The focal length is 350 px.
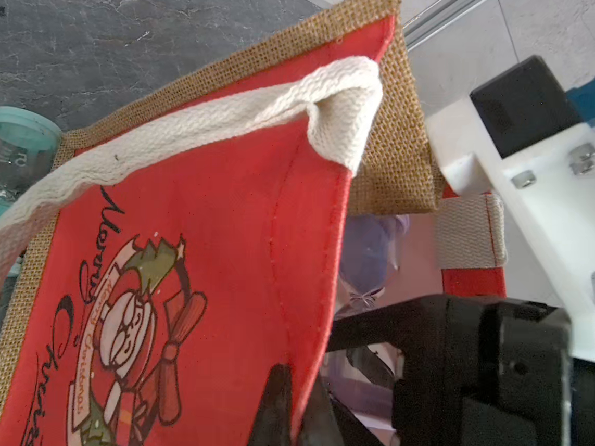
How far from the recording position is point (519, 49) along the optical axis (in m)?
0.564

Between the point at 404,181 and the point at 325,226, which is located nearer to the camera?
the point at 325,226

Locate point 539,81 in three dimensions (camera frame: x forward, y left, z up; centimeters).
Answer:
(10.9, -7.7, 4.3)

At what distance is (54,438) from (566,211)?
23.3cm

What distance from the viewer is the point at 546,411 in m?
0.075

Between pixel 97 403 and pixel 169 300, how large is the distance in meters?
0.060

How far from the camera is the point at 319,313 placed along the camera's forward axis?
3.60 inches

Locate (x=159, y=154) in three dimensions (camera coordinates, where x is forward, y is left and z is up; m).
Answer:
(0.121, 0.049, 0.023)

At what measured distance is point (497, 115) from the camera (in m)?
0.113

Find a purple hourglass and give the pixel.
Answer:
(372,238)

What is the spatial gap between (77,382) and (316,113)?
0.168 m

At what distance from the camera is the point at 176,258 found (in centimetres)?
14.8

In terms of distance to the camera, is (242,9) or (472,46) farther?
(472,46)

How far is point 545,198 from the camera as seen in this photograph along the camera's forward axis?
0.110 meters

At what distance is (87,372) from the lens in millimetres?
170

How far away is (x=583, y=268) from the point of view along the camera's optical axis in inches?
4.03

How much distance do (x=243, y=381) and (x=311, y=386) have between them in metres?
0.036
